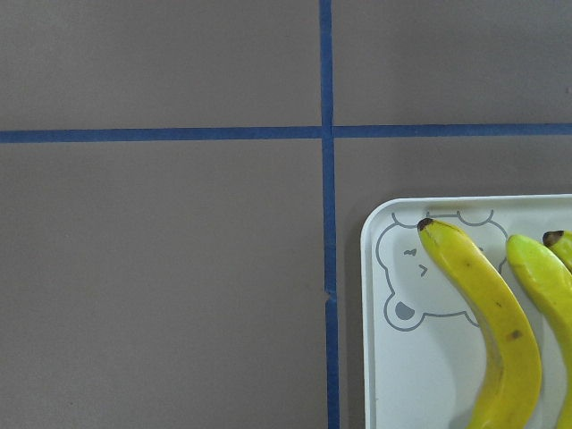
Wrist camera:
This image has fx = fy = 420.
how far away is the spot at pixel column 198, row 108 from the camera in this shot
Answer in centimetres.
Estimated at 33.9 cm.
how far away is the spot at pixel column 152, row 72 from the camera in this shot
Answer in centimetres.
Estimated at 33.7 cm.
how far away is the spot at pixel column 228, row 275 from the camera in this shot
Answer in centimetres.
Estimated at 34.2 cm.
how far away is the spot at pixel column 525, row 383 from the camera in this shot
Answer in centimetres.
Estimated at 31.8 cm.
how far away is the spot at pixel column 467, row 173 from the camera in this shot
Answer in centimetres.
Estimated at 34.8 cm.
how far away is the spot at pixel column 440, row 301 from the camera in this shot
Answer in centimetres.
Estimated at 34.7 cm.
